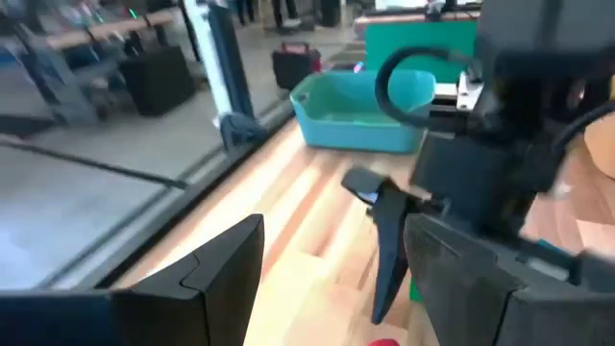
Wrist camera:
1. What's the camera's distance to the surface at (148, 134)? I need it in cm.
around 289.4 cm
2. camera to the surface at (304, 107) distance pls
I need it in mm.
around 511 mm
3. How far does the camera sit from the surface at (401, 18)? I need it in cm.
around 132.9 cm
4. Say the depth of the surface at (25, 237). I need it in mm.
around 1854 mm
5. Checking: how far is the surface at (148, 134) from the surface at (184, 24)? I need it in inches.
around 70.4 in
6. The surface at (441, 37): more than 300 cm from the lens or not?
nope
